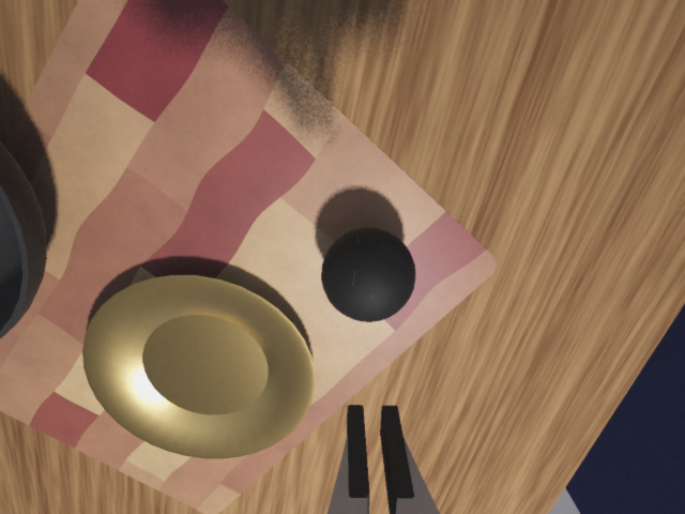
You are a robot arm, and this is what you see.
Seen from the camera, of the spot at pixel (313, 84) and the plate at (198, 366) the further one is the plate at (198, 366).
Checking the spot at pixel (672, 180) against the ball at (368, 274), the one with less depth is the ball at (368, 274).
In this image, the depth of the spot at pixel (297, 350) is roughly 26.3 centimeters.
